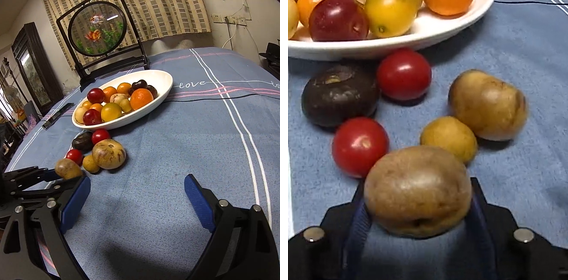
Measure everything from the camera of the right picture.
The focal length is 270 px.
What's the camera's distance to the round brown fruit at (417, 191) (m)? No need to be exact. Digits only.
0.09
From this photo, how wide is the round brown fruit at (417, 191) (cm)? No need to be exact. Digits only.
4
